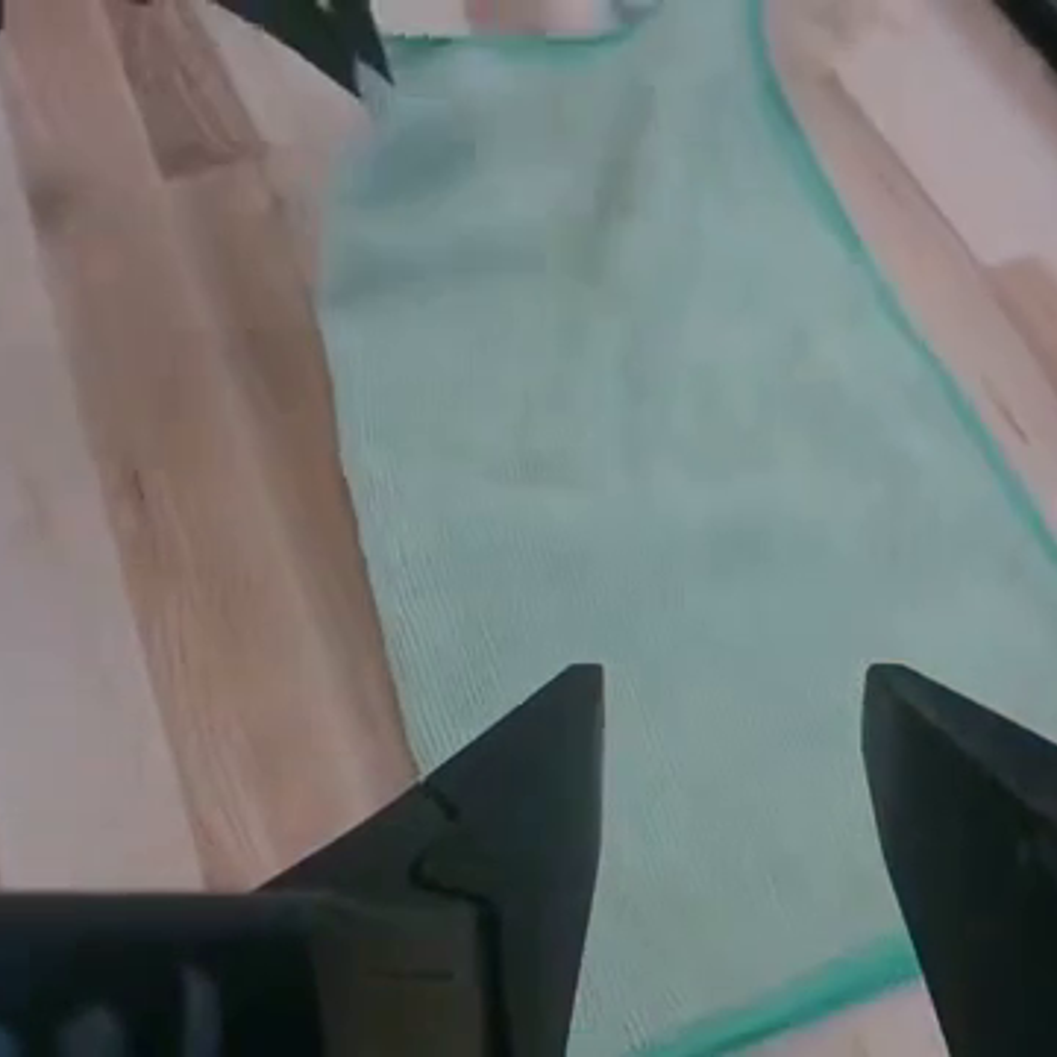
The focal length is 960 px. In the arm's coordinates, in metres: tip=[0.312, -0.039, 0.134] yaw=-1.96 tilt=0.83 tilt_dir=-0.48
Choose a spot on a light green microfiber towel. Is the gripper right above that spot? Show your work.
Light green microfiber towel: at (688, 494)
Going straight down, the gripper lands at: (624, 872)
Gap right in the picture: about 0.018 m
Gap up in the picture: about 0.112 m
Picture right, in the arm's axes = (cos(yaw), sin(yaw)) = (cos(-1.96), sin(-1.96)) = (-0.379, -0.925)
Picture up, in the arm's axes = (-sin(yaw), cos(yaw)) = (0.925, -0.379)
Move = gap right * picture right + gap up * picture up = 0.018 * (-0.379, -0.925) + 0.112 * (0.925, -0.379) = (0.097, -0.059) m
New position = tip + move = (0.312, -0.039) + (0.097, -0.059) = (0.409, -0.098) m
Distance to move = sqrt(0.097^2 + (-0.059)^2) = 0.114 m
Lined up (within 0.02 m)? 0.114 >= 0.02, so no
